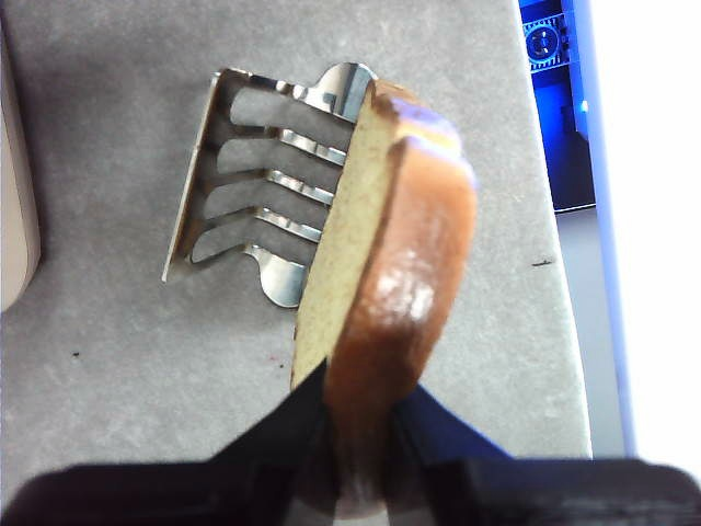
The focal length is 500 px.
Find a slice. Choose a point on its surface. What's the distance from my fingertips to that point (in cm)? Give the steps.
Where the fingertips would meet: pixel (358, 364), depth ≈ 13.3 cm
Slice: pixel (386, 274), depth ≈ 8.3 cm
Forward = object depth - fingertip depth = 8.3 - 13.3 = -5.0 cm
Right of the fingertips ≈ 0.5 cm
Down from the fingertips ≈ -2.5 cm
Distance = √(forward² + right² + down²) = √((-5.0)² + 0.5² + (-2.5)²) = 5.6 cm
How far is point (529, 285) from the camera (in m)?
0.233
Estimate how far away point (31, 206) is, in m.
0.237
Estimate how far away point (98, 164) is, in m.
0.242
